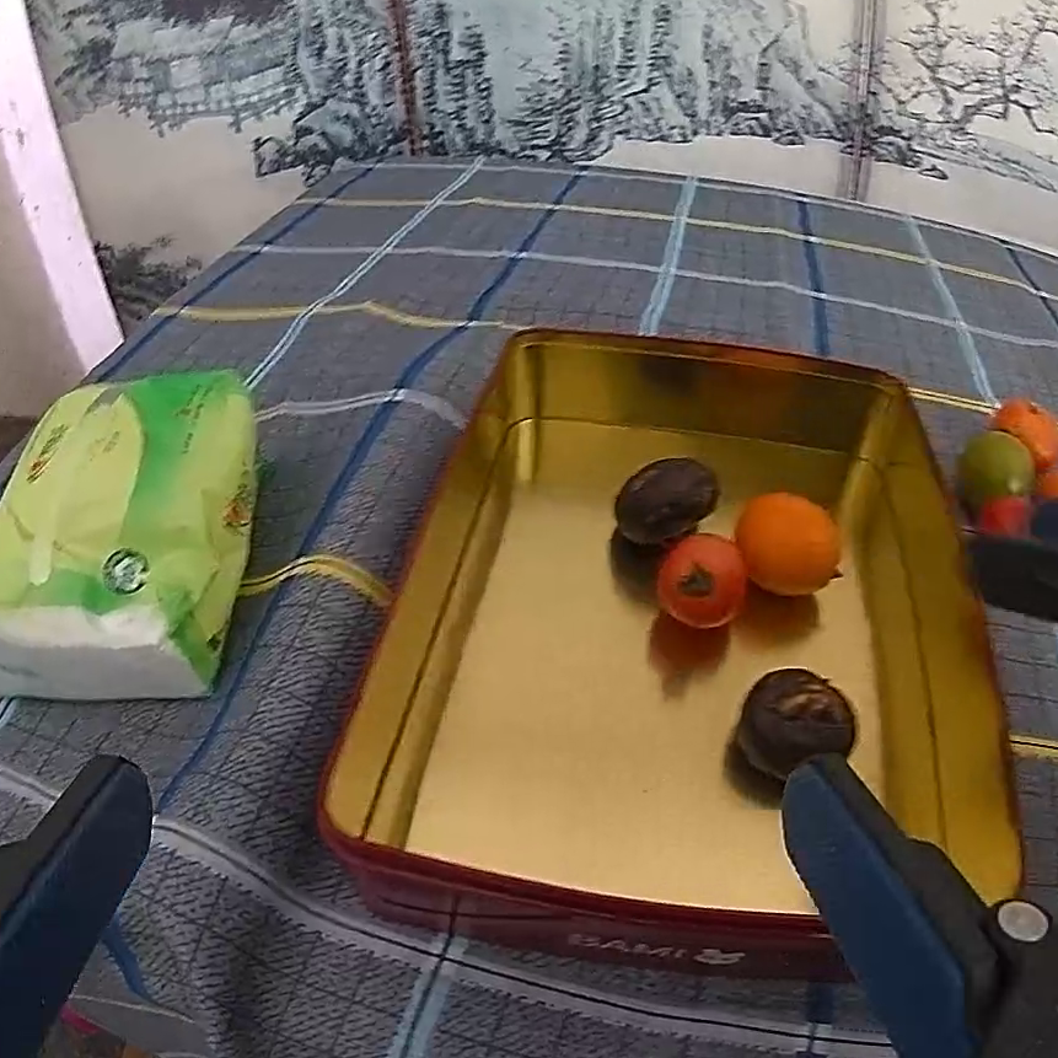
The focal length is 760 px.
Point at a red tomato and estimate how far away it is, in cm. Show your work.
Pixel: (702, 576)
Endpoints: (701, 533), (701, 628)
Size in pixels = 628 - 533 = 95 px
Physical size ~ 3.2 cm
Distance = focal length * physical size / size in pixels = 760 * 3.2 / 95 = 25.6 cm
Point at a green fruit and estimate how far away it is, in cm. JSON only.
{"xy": [995, 466], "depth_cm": 27.2}
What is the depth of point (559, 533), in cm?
30.0
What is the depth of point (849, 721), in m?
0.203
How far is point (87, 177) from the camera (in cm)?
84.7
